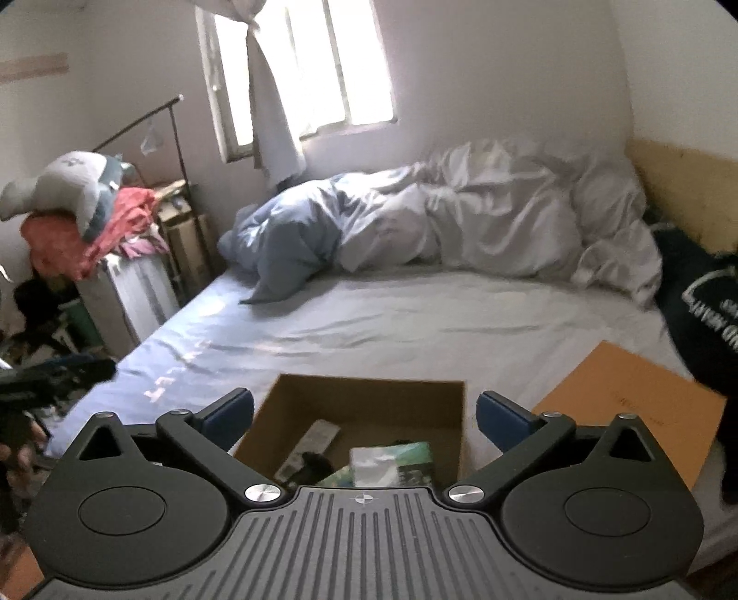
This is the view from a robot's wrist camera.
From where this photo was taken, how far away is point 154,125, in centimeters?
About 135.6 centimeters
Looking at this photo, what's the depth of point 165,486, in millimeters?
About 52 millimeters
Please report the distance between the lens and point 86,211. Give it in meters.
About 0.937 meters
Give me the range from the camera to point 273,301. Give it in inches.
About 41.5 inches
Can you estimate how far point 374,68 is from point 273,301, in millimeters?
About 1117 millimeters
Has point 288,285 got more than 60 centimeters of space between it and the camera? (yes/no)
Yes
